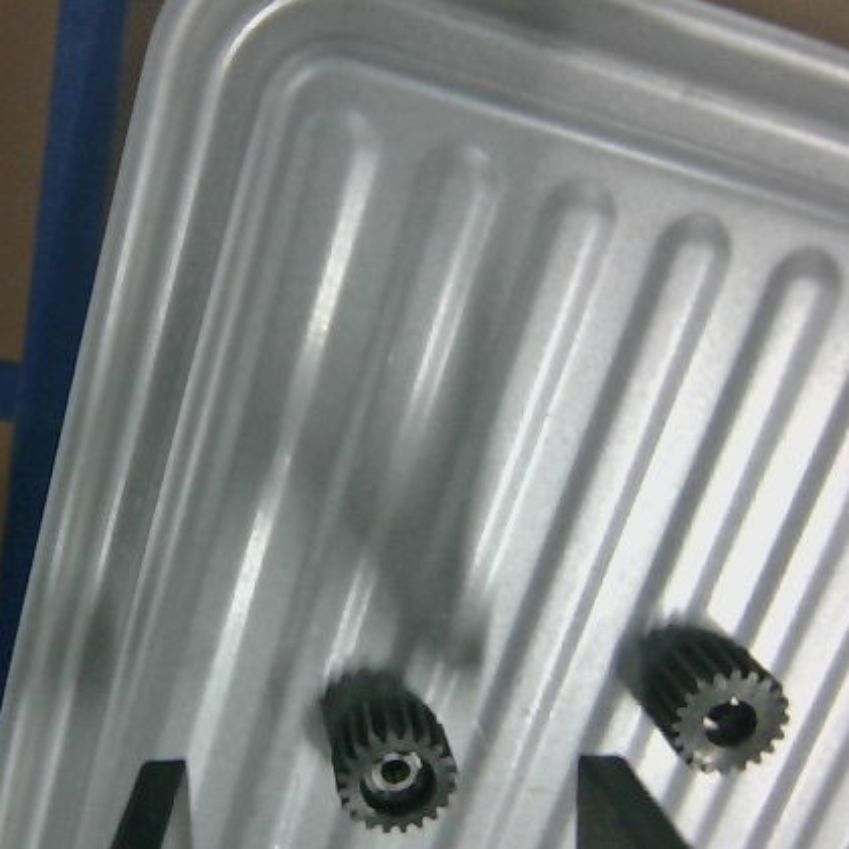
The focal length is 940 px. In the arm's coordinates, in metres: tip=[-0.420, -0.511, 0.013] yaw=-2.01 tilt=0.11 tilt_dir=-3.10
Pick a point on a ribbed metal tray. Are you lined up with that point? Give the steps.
Ribbed metal tray: pixel (269, 286)
Going straight down, the gripper lands at: (378, 792)
Gap right in the picture ≈ -0.015 m
Gap up in the picture ≈ 0.087 m
Picture right, in the arm's axes = (cos(yaw), sin(yaw)) = (cos(-2.01), sin(-2.01)) = (-0.425, -0.905)
Picture up, in the arm's axes = (-sin(yaw), cos(yaw)) = (0.905, -0.425)
Move = gap right * picture right + gap up * picture up = -0.015 * (-0.425, -0.905) + 0.087 * (0.905, -0.425) = (0.085, -0.023) m
Target = tip + move = (-0.420, -0.511) + (0.085, -0.023) = (-0.335, -0.534) m
Distance to move = sqrt(0.085^2 + (-0.023)^2) = 0.088 m
Lined up (within 0.02 m)? 0.088 >= 0.02, so no
